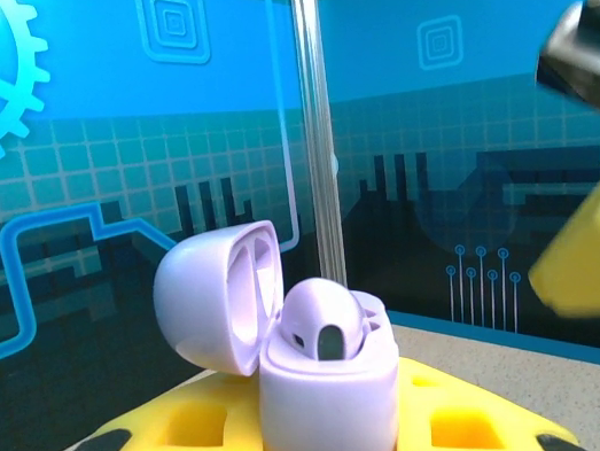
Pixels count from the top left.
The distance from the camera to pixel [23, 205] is 53.4 cm.
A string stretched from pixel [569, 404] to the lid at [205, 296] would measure 59.5 cm.
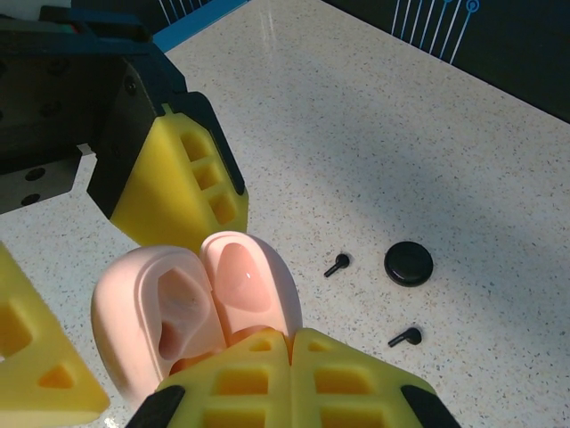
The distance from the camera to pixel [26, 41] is 8.6 cm.
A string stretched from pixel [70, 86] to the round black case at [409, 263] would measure 33.2 cm.
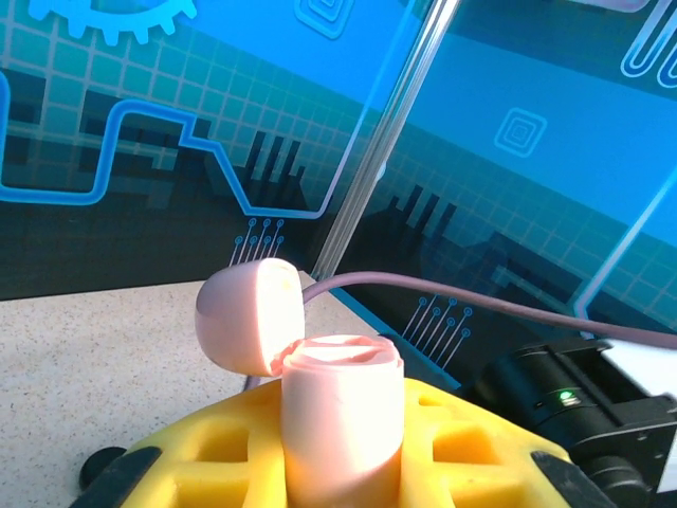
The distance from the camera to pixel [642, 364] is 21.4 cm.
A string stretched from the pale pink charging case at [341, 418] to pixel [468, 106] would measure 85.0 cm.
